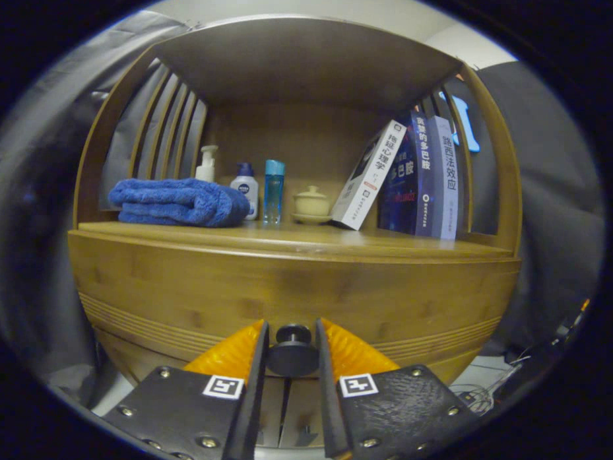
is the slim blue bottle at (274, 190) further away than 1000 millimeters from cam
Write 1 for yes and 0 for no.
0
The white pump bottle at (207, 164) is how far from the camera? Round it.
43 centimeters
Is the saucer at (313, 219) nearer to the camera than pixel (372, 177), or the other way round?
pixel (372, 177)
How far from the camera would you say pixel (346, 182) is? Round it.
51 centimeters
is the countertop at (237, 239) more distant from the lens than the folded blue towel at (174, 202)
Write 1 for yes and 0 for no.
0
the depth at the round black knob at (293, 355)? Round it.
11 centimeters
